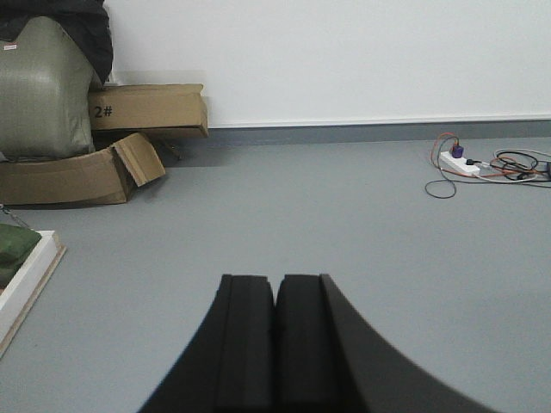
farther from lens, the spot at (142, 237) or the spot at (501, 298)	The spot at (142, 237)
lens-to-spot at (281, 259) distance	1.53 m
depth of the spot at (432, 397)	0.07 m
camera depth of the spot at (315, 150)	2.27 m
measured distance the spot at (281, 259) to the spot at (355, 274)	0.26 m
